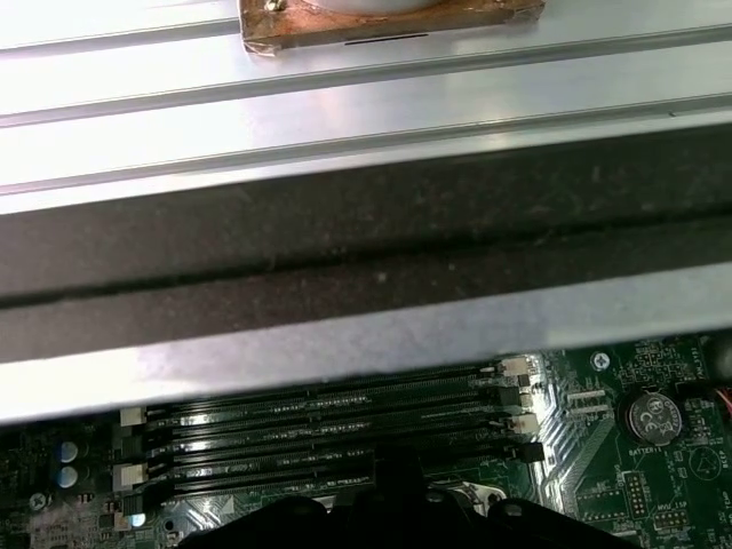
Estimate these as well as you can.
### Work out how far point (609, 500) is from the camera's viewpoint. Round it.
~7 inches

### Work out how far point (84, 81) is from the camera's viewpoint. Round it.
~9 inches

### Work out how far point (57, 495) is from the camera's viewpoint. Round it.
~7 inches

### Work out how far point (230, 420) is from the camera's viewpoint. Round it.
~7 inches

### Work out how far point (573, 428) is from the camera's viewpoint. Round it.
~7 inches

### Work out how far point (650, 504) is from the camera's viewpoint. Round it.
~7 inches

